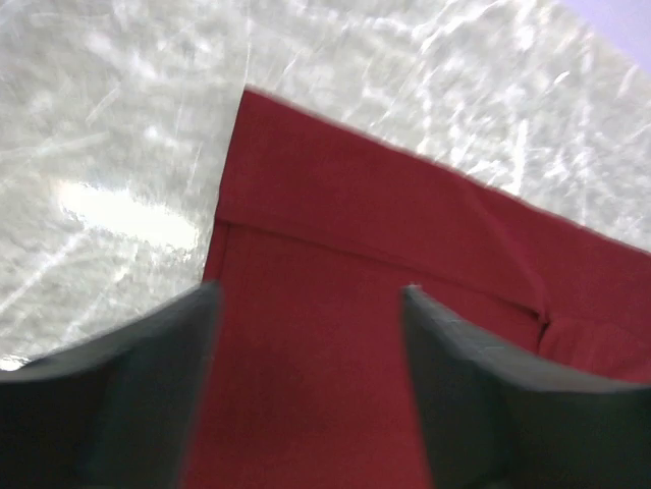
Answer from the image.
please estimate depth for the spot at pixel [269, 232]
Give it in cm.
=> 30.5
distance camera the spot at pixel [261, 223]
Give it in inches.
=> 11.9
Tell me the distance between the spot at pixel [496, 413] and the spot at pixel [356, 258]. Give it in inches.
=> 10.3
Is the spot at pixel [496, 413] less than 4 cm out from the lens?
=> no
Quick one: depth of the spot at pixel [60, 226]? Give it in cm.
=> 25.3
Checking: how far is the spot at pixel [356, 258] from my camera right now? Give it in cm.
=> 33.4
